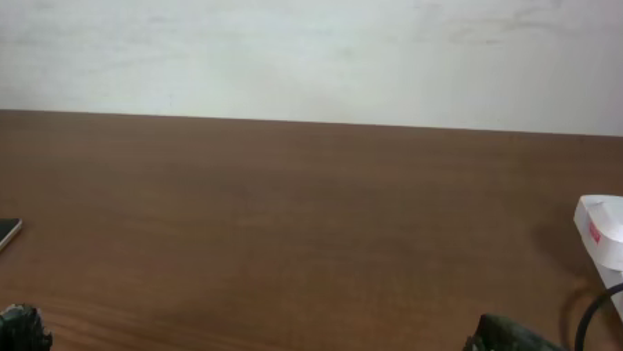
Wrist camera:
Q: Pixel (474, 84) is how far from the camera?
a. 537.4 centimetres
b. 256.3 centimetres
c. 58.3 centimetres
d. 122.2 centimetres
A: c
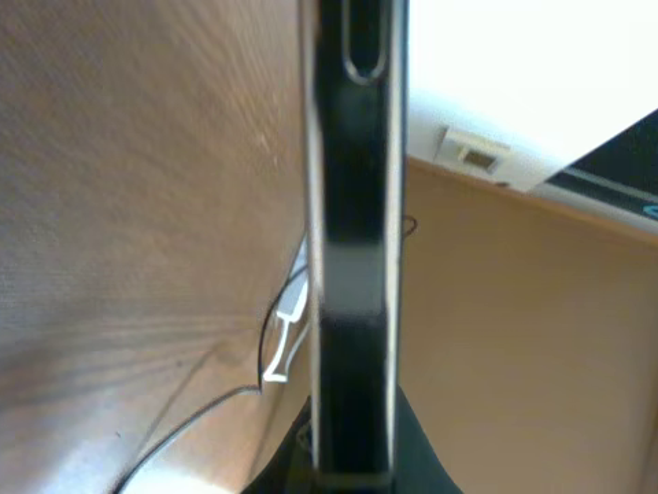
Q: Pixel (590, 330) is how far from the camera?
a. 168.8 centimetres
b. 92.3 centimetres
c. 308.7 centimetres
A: b
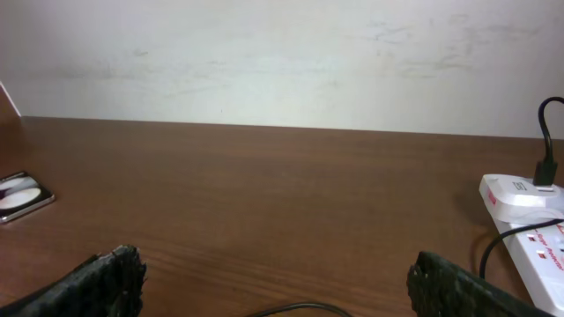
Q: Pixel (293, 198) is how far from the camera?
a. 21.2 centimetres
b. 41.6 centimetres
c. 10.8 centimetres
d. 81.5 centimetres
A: b
